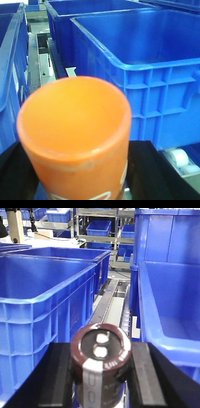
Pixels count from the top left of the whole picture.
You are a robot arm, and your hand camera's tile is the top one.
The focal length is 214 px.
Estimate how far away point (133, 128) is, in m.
0.33
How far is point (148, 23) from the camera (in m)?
0.66
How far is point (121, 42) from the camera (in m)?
0.67
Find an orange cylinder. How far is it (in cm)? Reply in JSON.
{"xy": [74, 125], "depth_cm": 7.9}
